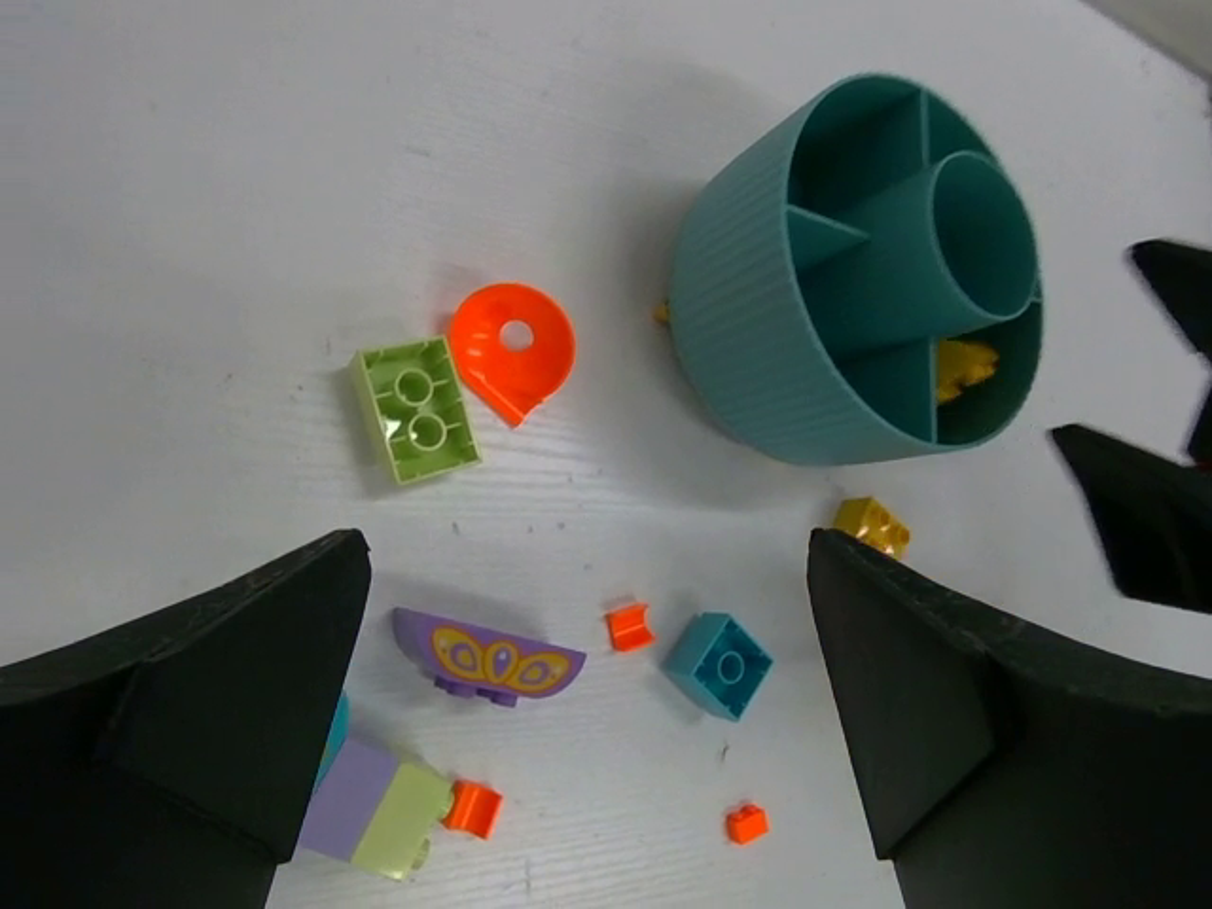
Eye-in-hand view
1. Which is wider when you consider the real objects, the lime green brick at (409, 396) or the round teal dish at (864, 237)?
round teal dish
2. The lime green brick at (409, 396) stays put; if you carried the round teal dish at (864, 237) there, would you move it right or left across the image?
left
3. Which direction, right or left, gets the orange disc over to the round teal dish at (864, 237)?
right
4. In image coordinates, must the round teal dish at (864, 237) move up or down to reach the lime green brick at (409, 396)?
down
